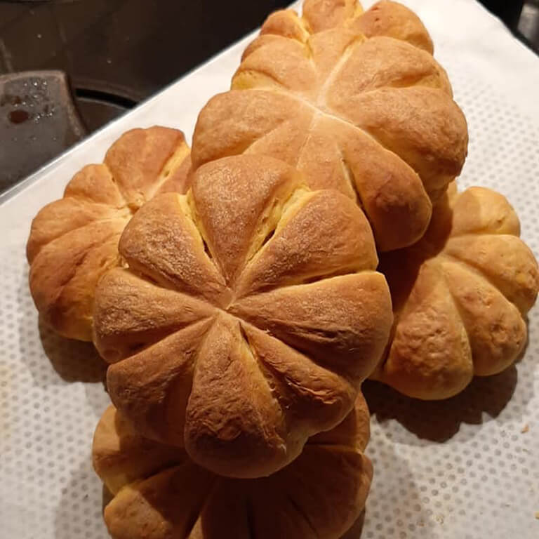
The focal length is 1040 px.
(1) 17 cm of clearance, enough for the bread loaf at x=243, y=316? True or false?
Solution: true
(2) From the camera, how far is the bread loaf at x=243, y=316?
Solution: About 0.362 m.
